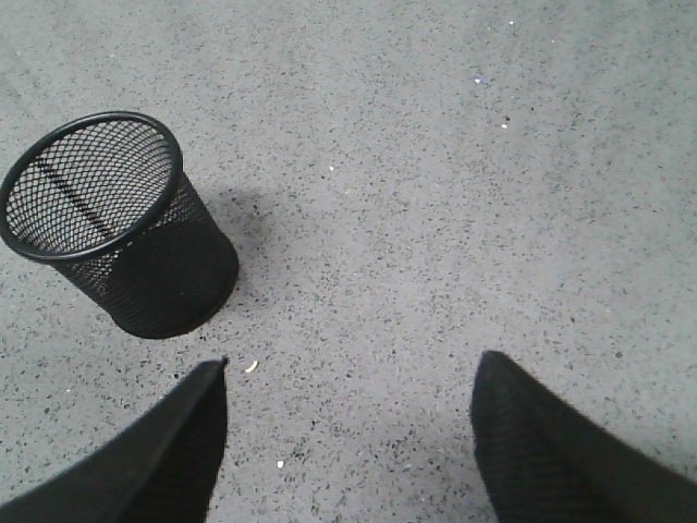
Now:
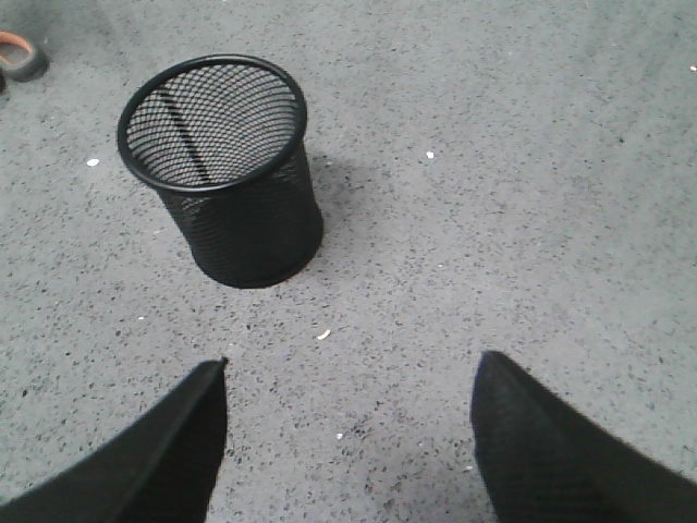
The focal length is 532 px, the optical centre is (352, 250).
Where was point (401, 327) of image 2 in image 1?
[326, 342]
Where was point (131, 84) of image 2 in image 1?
hidden
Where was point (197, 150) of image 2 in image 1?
[93, 211]
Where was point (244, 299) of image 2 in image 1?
[168, 348]
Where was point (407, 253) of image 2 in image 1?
[323, 268]
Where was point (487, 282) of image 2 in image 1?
[401, 280]
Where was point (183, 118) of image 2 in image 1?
[69, 183]
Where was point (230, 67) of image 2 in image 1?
[103, 125]
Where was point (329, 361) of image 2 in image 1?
[260, 391]
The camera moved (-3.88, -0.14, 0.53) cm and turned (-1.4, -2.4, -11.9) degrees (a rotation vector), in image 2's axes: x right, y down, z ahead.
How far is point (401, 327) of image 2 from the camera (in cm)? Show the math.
Same point in image 1: (326, 342)
Lens distortion: small
Without the rotation = (326, 342) rotated by (1.4, 2.4, 11.9) degrees = (331, 324)
Parallax in x = 331 - 401 = -70 px
Pixels from centre = 331 - 352 = -21 px
Depth = (focal length * move right - pixels from centre * move ahead) / parallax = (532 * (-3.88) - (-21) * 0.53) / (-70) = (-2064.16 - (-11.13)) / (-70) = -2053.03 / (-70) = 29.3 cm
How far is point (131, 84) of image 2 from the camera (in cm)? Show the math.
Same point in image 1: hidden, so can't triangulate
Depth ~ 40.9 cm
